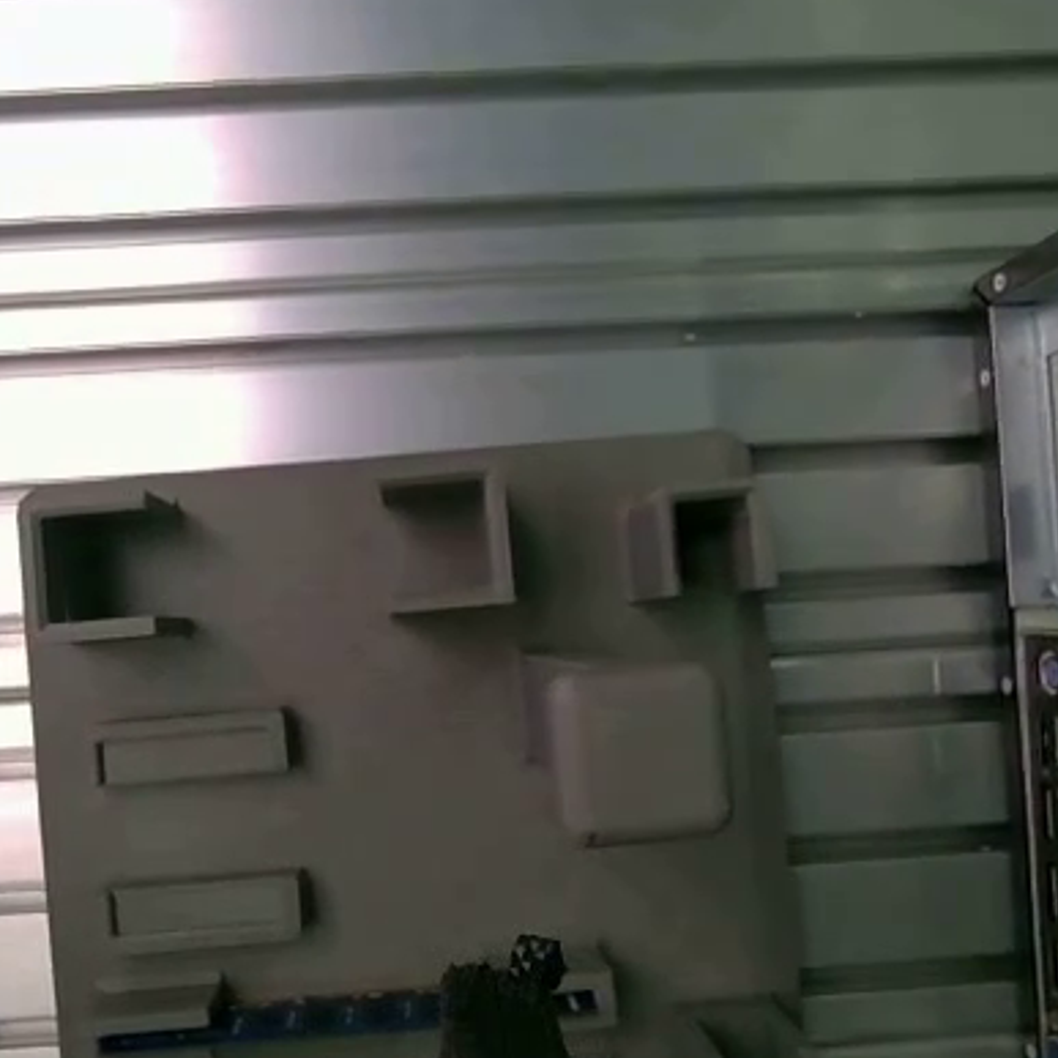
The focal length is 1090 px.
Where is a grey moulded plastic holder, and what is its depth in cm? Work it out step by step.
Pixel: (734, 539)
Edge pixels: (624, 548), (768, 533)
Size in the image = √((768 − 624)² + (548 − 533)²) = 145 px
Actual size ≈ 4.1 cm
Distance from the camera = focal length × actual size ÷ size in the image = 1090 × 4.1 ÷ 145 = 30.8 cm
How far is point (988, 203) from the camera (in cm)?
33.5
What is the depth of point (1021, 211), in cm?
33.5
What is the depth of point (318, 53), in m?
0.33
